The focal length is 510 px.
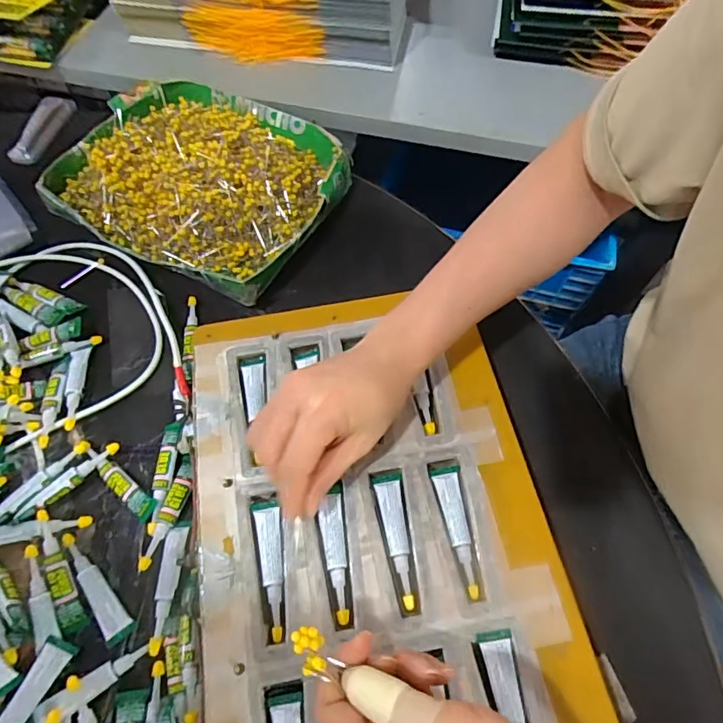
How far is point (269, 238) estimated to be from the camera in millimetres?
493

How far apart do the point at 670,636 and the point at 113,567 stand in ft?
1.242

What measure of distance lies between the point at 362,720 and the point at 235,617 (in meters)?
0.112

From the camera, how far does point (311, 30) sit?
59.3 cm

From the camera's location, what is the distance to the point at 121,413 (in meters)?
0.421

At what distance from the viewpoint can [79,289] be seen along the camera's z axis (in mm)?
479

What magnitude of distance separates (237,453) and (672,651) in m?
0.314

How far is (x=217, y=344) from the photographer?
406 mm

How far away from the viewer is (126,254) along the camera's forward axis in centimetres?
47.7

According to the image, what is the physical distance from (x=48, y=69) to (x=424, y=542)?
705 mm

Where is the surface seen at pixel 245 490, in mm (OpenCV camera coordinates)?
(-79, 89, 350)

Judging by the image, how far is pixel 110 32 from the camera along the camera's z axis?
2.178 feet

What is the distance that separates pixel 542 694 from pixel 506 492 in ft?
0.376

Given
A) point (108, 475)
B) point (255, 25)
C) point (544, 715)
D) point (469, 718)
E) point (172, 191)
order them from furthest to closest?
point (255, 25) > point (172, 191) > point (108, 475) > point (544, 715) > point (469, 718)

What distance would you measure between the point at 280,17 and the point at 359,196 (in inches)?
9.89

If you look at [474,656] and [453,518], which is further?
[453,518]

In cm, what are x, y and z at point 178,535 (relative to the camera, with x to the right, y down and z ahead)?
(-13.1, 12.4, 36.4)

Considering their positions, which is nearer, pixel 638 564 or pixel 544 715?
pixel 544 715

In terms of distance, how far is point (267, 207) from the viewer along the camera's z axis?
1.621 feet

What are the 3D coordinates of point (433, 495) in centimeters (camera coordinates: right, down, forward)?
(4.9, 9.1, 34.7)

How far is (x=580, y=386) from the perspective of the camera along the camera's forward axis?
432mm

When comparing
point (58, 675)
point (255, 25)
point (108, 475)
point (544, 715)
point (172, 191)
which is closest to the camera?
point (544, 715)

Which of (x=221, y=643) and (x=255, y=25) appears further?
(x=255, y=25)
